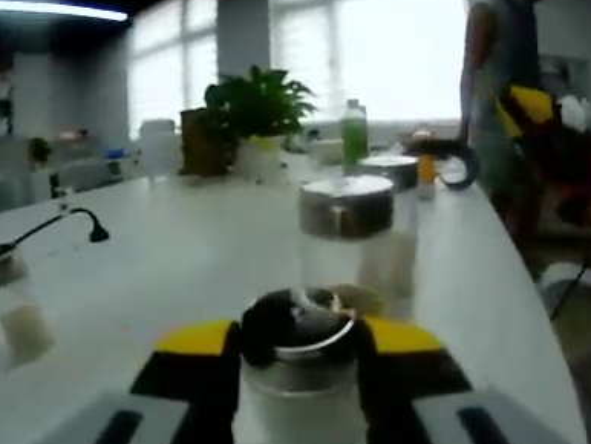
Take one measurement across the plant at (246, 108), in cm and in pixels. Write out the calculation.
Real size ≈ 32.5 cm
Endpoints: (214, 119), (307, 88)
Apparent size = √((307 - 214)² + (119 - 88)²) = 98 px
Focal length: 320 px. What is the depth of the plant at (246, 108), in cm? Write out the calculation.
Depth = focal length · real size / apparent size = 320 · 32.5 / 98 = 106.1 cm
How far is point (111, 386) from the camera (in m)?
0.153
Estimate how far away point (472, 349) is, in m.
0.180
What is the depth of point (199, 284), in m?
0.314
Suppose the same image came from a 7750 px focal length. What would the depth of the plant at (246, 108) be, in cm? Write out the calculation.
Depth = focal length · real size / apparent size = 7750 · 32.5 / 98 = 2570.2 cm
